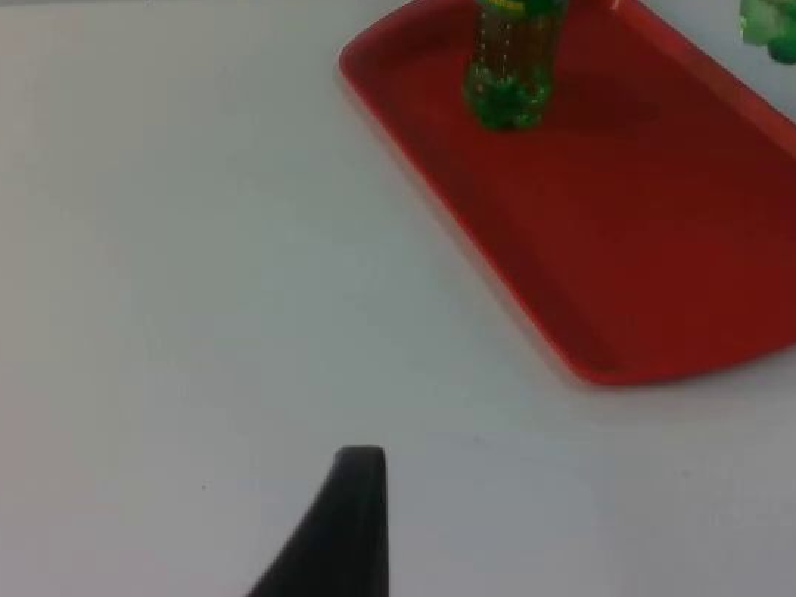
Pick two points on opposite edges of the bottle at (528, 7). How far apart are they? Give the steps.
Physical size ≈ 5.4 cm
Edge pixels: (477, 1), (563, 12)
Apparent size = √((563 − 477)² + (12 − 1)²) = 87 px
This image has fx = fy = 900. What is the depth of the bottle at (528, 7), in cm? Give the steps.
Depth = focal length × physical size ÷ apparent size = 900 × 5.4 ÷ 87 = 55.9 cm
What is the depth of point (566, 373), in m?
0.495
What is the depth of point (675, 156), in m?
0.619
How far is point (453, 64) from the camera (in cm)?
68.7
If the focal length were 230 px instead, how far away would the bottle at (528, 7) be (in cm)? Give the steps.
Depth = focal length × physical size ÷ apparent size = 230 × 5.4 ÷ 87 = 14.3 cm
